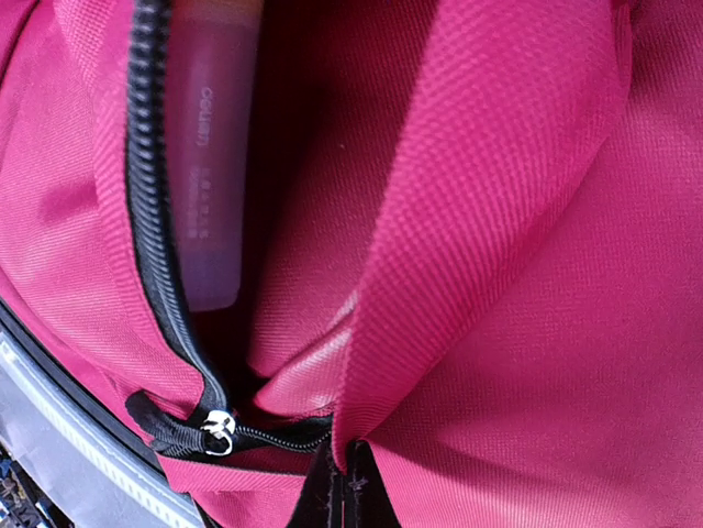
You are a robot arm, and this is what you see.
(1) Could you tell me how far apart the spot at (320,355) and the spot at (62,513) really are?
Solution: 0.821 metres
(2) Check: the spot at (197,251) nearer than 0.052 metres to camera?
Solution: nope
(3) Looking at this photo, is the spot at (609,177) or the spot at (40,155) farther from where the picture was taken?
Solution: the spot at (40,155)
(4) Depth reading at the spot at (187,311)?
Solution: 0.080 metres
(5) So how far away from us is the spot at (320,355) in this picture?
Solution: 0.097 metres
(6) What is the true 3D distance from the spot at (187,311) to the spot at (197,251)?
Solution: 0.014 metres
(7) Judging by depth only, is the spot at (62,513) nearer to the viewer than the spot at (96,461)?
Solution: nope
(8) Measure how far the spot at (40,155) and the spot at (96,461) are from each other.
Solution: 0.306 metres
